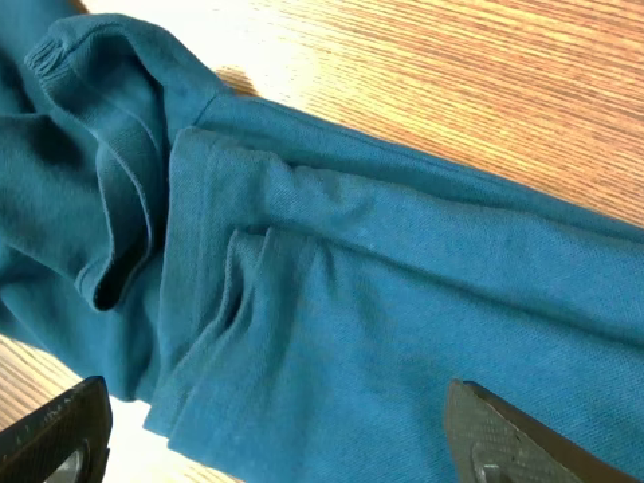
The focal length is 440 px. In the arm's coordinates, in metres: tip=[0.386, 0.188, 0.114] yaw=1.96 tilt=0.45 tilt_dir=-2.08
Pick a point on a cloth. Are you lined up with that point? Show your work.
Cloth: at (254, 262)
Going straight down, the gripper lands at: (354, 303)
Error right in the picture ≈ -0.043 m
Error up in the picture ≈ 0.017 m
Picture right, in the arm's axes = (cos(yaw), sin(yaw)) = (cos(1.96), sin(1.96)) = (-0.379, 0.925)
Picture up, in the arm's axes = (-sin(yaw), cos(yaw)) = (-0.925, -0.379)
Move = error right × picture right + error up × picture up = -0.043 × (-0.379, 0.925) + 0.017 × (-0.925, -0.379) = (0.001, -0.046) m
New position = tip + move = (0.386, 0.188) + (0.001, -0.046) = (0.387, 0.142) m
Length of the move = √(0.001² + (-0.046)²) = 0.046 m
Lined up (within 0.02 m)? 0.046 ≥ 0.02, so no
